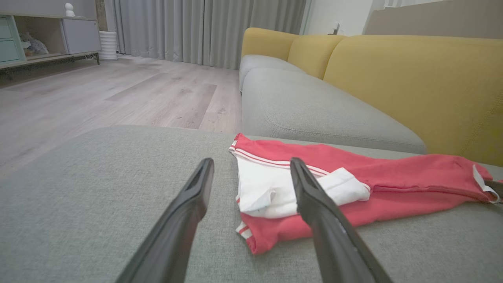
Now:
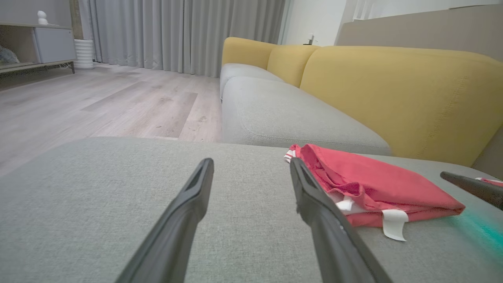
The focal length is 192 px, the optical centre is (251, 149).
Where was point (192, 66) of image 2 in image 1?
[211, 58]
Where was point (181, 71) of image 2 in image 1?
[201, 63]
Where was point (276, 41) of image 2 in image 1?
[297, 31]
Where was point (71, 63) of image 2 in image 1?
[96, 54]
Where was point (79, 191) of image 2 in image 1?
[105, 181]
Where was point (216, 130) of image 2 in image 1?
[235, 123]
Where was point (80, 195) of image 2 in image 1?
[106, 185]
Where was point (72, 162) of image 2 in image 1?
[98, 150]
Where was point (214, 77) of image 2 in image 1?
[233, 69]
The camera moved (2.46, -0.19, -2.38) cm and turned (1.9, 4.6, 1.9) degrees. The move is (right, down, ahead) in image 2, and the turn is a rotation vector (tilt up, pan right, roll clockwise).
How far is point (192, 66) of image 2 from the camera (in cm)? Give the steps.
Match in image 1: (211, 58)
Lens distortion: small
Without the rotation = (211, 58) rotated by (-1.9, -4.6, -1.9) degrees = (192, 66)
Disparity in x = 192 − 192 = 0 px, too small to triangulate
Depth by eye ≈ 333.3 cm
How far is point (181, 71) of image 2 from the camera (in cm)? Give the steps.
Match in image 1: (201, 63)
Lens distortion: small
Without the rotation = (201, 63) rotated by (-1.9, -4.6, -1.9) degrees = (182, 70)
Disparity in x = 182 − 181 = 1 px, too small to triangulate
Depth by eye ≈ 334.3 cm
